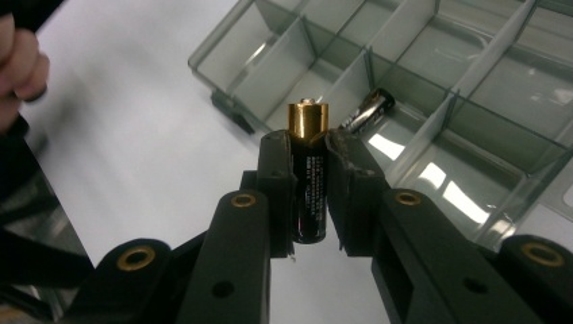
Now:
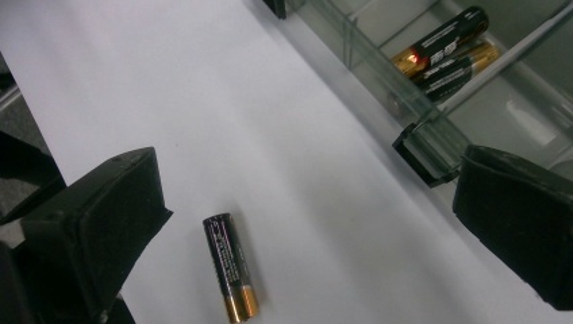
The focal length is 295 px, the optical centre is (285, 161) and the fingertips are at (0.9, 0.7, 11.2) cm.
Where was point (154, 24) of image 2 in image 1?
[161, 155]
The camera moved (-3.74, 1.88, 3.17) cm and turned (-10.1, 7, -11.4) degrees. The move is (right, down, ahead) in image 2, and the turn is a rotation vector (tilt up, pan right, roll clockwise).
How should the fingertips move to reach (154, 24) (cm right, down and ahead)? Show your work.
Same point in image 1: (161, 155)
Lens distortion: small
Without the rotation = (161, 155) rotated by (10.1, -7, 11.4) degrees = (121, 70)
Shift in y = 70 − 24 = 46 px
Pixels from centre = 70 − 161 = -91 px
Depth = (focal length × move down − pixels from centre × move ahead) ÷ shift = (295 × 1.88 − (-91) × 3.17) ÷ 46 = (554.6 − (-288.47)) ÷ 46 = 843.07 ÷ 46 = 18.3 cm
Right of the camera = (x − centre x) × depth ÷ focal length = (154 − 285) × 18.3 ÷ 295 = -8.1 cm
Down from the camera = (y − centre y) × depth ÷ focal length = (24 − 161) × 18.3 ÷ 295 = -8.5 cm
From the fingertips = (right, down, depth) − fingertips = (-8.1, -8.5, 18.3) − (0.9, 0.7, 11.2) = (-9.0, -9.2, 7.1) cm
Is that point where the fingertips would close? no
